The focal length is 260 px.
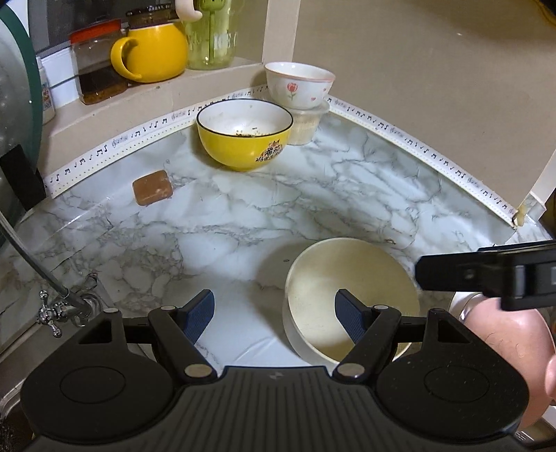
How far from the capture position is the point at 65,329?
18.1 centimetres

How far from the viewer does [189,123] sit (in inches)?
13.25

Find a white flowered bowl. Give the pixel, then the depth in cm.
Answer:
(298, 83), 31.9 cm

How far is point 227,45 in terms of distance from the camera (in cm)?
29.8

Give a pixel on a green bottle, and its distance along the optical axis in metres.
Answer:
(210, 35), 0.288 metres

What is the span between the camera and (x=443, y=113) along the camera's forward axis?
0.295m

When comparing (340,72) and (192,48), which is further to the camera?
(340,72)

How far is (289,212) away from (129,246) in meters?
0.192

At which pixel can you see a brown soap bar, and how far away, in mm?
(152, 187), 301 mm

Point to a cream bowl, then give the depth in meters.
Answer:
(371, 272), 0.210 meters

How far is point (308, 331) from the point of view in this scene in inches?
8.63

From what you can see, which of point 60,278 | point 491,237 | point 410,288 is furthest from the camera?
point 491,237

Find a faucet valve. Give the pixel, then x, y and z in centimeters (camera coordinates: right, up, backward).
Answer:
(62, 308), at (-20.5, -7.3, -17.9)

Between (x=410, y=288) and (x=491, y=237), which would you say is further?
(x=491, y=237)

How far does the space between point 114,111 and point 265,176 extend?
0.222 meters

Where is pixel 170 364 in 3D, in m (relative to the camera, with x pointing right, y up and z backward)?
(-0.030, -0.038, -0.063)

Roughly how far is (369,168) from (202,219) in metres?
0.278

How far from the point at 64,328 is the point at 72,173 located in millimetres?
179

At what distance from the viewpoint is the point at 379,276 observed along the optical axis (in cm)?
20.4

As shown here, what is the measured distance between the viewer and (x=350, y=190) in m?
0.355

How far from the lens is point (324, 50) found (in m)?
0.364

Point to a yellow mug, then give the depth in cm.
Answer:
[151, 50], 23.8 cm

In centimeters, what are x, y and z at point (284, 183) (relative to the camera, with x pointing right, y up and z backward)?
(1.3, 6.5, -34.7)
